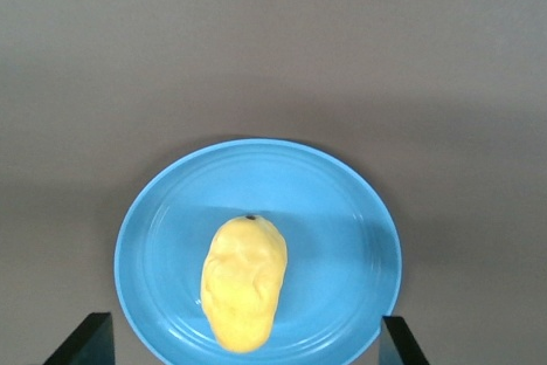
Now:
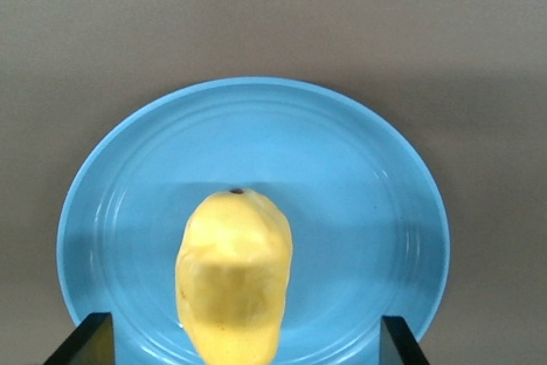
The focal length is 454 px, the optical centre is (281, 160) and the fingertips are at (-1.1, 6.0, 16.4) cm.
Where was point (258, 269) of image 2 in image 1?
[262, 274]
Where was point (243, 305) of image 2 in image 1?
[250, 299]
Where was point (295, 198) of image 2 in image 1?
[291, 224]
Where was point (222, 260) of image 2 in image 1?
[238, 266]
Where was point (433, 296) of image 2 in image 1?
[389, 301]
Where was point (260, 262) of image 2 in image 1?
[264, 269]
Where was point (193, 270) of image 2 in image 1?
[217, 272]
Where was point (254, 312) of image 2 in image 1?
[257, 305]
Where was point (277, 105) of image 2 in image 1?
[284, 157]
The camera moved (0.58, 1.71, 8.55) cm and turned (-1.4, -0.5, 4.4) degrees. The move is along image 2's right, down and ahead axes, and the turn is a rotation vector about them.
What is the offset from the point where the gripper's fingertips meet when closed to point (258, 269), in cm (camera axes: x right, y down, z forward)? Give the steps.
Same point in image 1: (262, 274)
Lens distortion: small
With the camera's turn undone = (262, 274) rotated by (1.4, 0.5, -4.4) degrees = (274, 263)
Parallax in x = 274 - 258 = 16 px
Pixels from centre = 274 - 281 = -7 px
Depth = (focal length * move right - pixels from centre * move ahead) / parallax = (454 * 0.58 - (-7) * 8.55) / 16 = (263.32 - (-59.85)) / 16 = 323.17 / 16 = 20.2 cm
Right of the camera = (x - centre x) * depth / focal length = (258 - 281) * 20.2 / 454 = -1.0 cm
Down from the camera = (y - centre y) * depth / focal length = (269 - 160) * 20.2 / 454 = 4.8 cm
Offset = (right, down, depth) - fingertips = (-1.0, 4.8, 20.2) - (-1.1, 6.0, 16.4) = (0.1, -1.2, 3.8) cm
Between the fingers? no
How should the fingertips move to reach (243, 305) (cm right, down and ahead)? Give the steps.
Same point in image 1: (250, 299)
Lens distortion: small
With the camera's turn undone = (250, 299) rotated by (1.4, 0.5, -4.4) degrees = (264, 289)
Parallax in x = 264 - 243 = 21 px
Pixels from centre = 264 - 281 = -17 px
Depth = (focal length * move right - pixels from centre * move ahead) / parallax = (454 * 0.58 - (-17) * 8.55) / 21 = (263.32 - (-145.35)) / 21 = 408.67 / 21 = 19.5 cm
Right of the camera = (x - centre x) * depth / focal length = (243 - 281) * 19.5 / 454 = -1.6 cm
Down from the camera = (y - centre y) * depth / focal length = (305 - 160) * 19.5 / 454 = 6.2 cm
Offset = (right, down, depth) - fingertips = (-1.6, 6.2, 19.5) - (-1.1, 6.0, 16.4) = (-0.5, 0.2, 3.1) cm
Between the fingers? no
